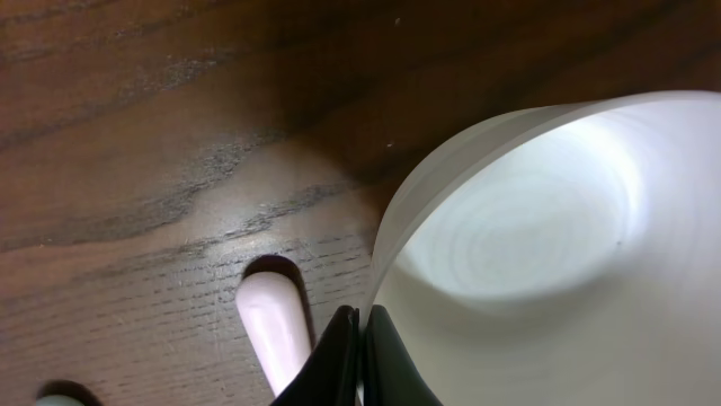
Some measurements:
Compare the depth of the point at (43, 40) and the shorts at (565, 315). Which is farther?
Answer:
No shorts visible
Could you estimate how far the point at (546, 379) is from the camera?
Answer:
5.2 inches
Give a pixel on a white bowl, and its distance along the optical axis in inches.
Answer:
(530, 238), 5.1 inches
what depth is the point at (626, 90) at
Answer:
4.5 inches
